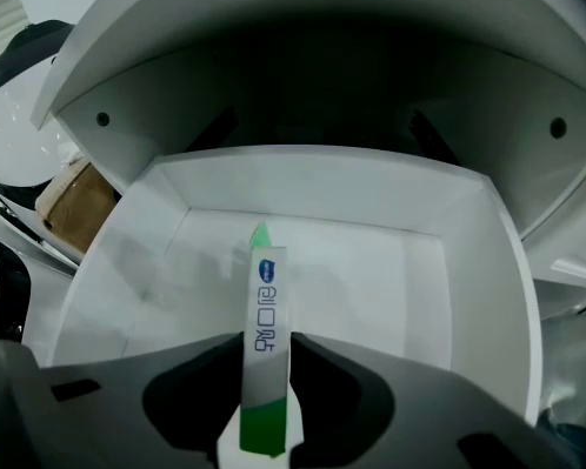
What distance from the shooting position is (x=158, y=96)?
14.7 centimetres

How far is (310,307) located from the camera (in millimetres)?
141

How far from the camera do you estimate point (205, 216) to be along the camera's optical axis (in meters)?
0.202

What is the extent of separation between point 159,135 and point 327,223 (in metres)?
0.223

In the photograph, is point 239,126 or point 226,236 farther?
point 239,126

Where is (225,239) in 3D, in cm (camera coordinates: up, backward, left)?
(-0.5, -18.4, 7.3)

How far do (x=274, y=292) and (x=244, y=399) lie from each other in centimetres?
6.3

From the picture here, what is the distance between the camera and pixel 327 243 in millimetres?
168

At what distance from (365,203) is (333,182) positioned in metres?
0.035

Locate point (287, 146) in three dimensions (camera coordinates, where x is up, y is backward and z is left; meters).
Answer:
(0.068, -0.131, 0.003)

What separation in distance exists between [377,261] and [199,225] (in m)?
0.198

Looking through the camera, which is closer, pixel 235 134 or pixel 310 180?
pixel 310 180

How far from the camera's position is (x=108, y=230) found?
11.4 centimetres

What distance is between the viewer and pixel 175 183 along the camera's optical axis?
0.172 metres

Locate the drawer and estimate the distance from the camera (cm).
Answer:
[367, 287], 14.5 cm

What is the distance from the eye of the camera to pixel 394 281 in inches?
5.71

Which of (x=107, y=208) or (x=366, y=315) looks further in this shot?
(x=107, y=208)

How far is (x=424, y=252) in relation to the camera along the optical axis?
0.155 m
